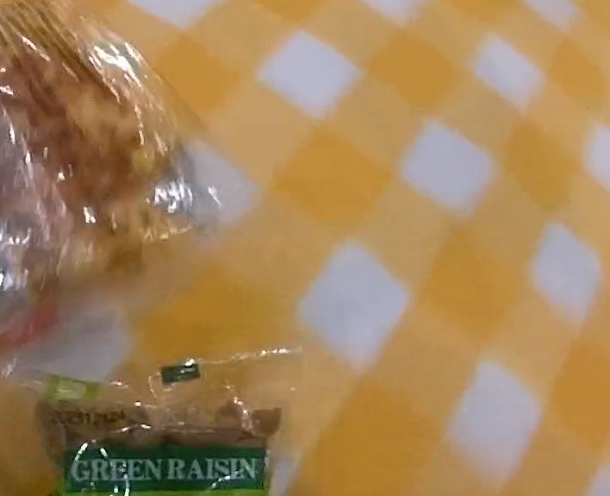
Question: What's the camera depth reading for point x=215, y=432? Use centimetres. Return JSON.
Answer: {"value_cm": 11.7}

Question: What depth does the camera see point x=499, y=201 at? Use centimetres. Return JSON.
Answer: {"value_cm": 21.5}

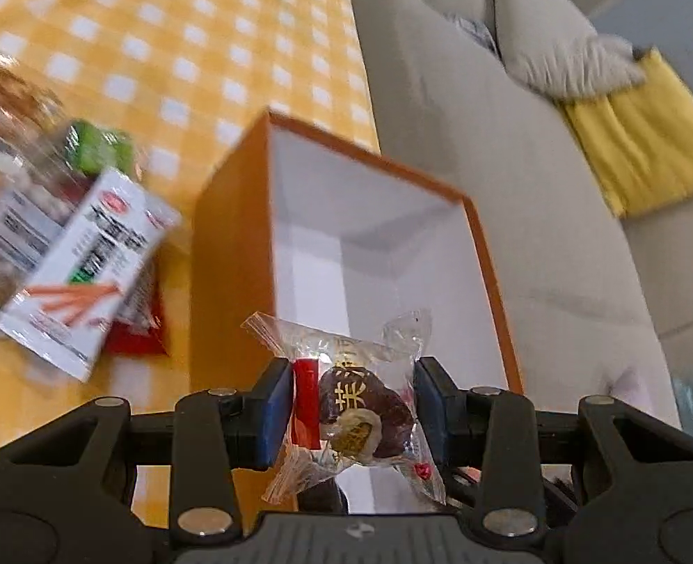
Question: What's the camera depth reading for point x=556, y=391? Use centimetres. Return JSON.
Answer: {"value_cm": 61.9}

Question: What depth does the camera see point x=650, y=233 at? Use centimetres. Return JSON.
Answer: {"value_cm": 107.8}

